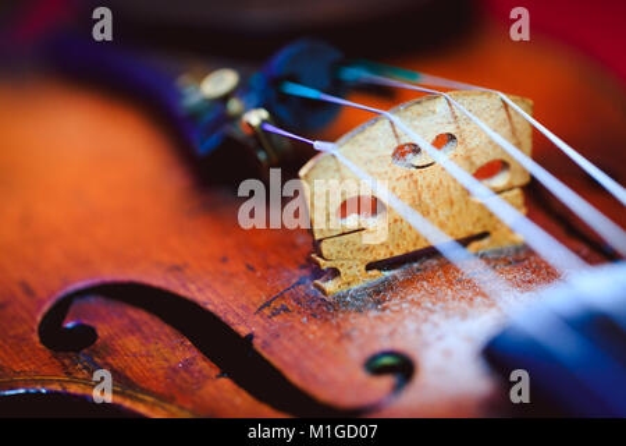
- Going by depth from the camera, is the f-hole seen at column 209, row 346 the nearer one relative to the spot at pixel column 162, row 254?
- yes
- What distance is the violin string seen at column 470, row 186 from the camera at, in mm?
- 127 mm
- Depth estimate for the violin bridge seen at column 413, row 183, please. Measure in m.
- 0.124 m
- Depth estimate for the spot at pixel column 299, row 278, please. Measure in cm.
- 13.0 cm
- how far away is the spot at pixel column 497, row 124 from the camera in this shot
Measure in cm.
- 12.6 cm
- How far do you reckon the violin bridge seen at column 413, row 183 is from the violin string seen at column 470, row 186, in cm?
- 1.0 cm
